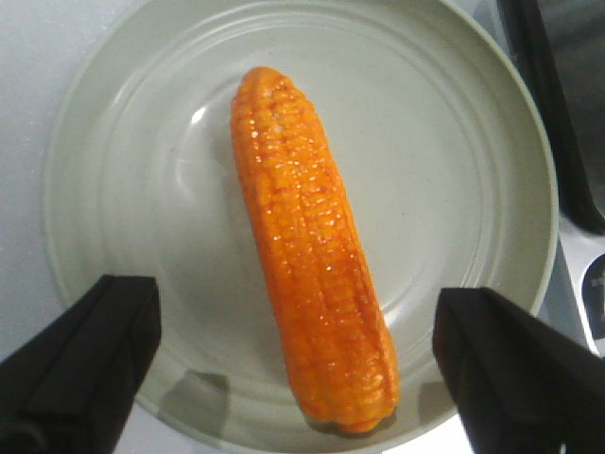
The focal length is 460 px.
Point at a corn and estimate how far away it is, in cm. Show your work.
Pixel: (337, 342)
Endpoints: (268, 68), (357, 431)
Size in the image = √((357 - 268)² + (431 - 68)²) = 374 px
Actual size ≈ 13.5 cm
Distance = focal length · actual size / size in the image = 460 · 13.5 / 374 = 16.6 cm
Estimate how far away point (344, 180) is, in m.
0.205
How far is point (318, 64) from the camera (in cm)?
21.2
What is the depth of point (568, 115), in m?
0.191
